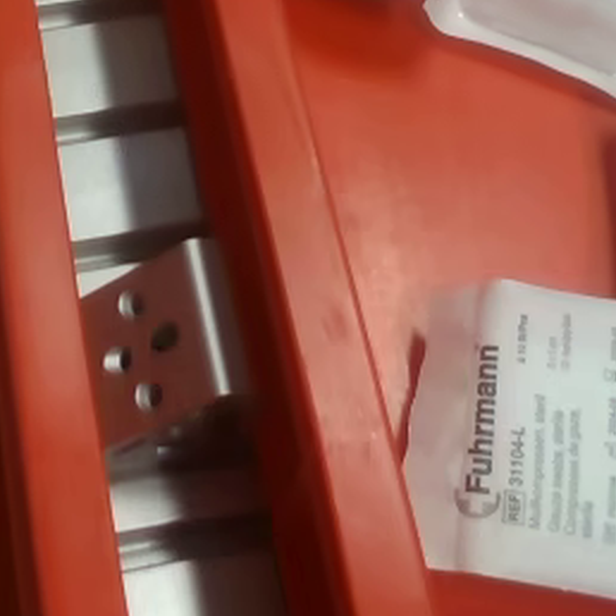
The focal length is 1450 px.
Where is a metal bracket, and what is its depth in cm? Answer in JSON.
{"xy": [158, 325], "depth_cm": 35.4}
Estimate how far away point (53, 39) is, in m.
0.431
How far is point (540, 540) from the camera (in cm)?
33.1
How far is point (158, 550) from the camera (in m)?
0.358
